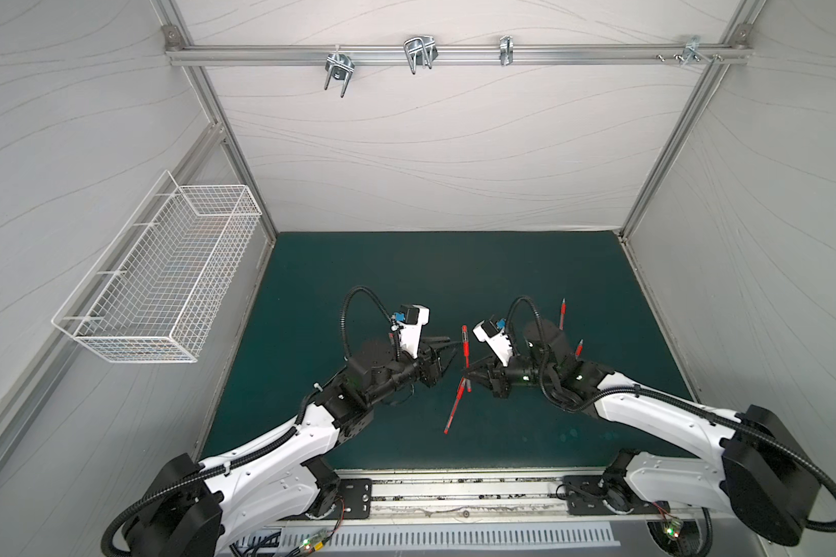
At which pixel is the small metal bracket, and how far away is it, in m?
(507, 57), 0.797 m
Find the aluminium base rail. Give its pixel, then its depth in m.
(400, 498), 0.765 m
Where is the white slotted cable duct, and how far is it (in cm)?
(285, 538), 71.1 cm
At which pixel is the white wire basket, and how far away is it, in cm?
(160, 289), 70.0 cm
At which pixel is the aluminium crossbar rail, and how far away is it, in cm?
(176, 54), 78.7 cm
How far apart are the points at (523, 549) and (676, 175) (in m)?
0.998
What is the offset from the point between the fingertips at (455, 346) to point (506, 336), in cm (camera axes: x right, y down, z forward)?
9.6, -2.6, -3.4
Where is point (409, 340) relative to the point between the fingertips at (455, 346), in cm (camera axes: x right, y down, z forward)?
-8.6, -2.6, -7.5
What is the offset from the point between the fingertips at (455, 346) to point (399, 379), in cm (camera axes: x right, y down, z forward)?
-10.3, 3.8, -9.4
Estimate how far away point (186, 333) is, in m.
0.581
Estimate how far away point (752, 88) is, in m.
0.802
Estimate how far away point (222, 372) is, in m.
0.981
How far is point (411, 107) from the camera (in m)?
0.936
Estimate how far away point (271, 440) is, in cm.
50.0
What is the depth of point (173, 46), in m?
0.781
